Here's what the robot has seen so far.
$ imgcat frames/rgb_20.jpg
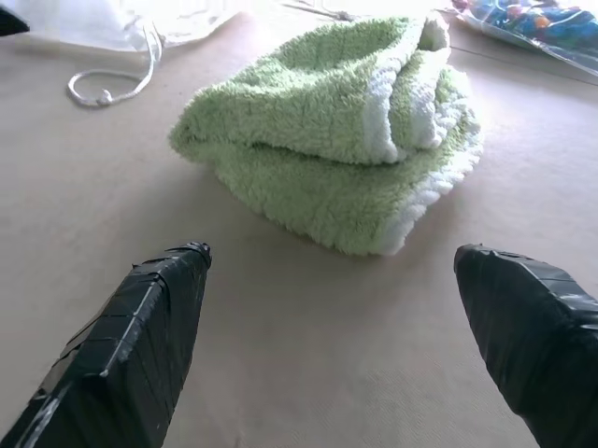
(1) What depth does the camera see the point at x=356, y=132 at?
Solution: 134 millimetres
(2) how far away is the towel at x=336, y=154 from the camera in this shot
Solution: 142 millimetres
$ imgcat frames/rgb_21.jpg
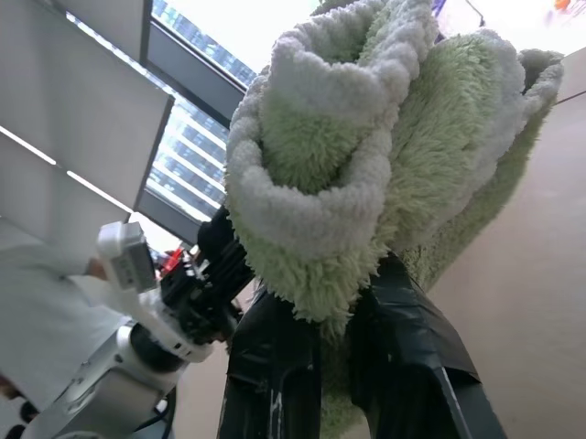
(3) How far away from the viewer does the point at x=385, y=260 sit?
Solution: 67 millimetres
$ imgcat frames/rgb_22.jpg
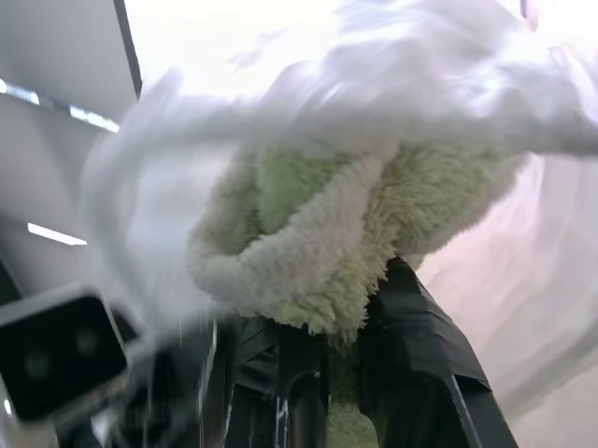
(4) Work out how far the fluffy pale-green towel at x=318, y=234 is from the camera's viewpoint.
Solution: 58 millimetres
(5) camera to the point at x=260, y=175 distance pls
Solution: 67 millimetres
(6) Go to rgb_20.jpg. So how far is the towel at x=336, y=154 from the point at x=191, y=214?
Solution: 75 millimetres
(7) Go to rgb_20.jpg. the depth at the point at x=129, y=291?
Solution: 68 millimetres
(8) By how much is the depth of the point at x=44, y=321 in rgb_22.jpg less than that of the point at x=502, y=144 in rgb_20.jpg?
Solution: 74 millimetres
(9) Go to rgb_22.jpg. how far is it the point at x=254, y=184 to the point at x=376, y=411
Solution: 45 millimetres
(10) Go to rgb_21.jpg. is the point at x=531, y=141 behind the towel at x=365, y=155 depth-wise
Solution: Yes
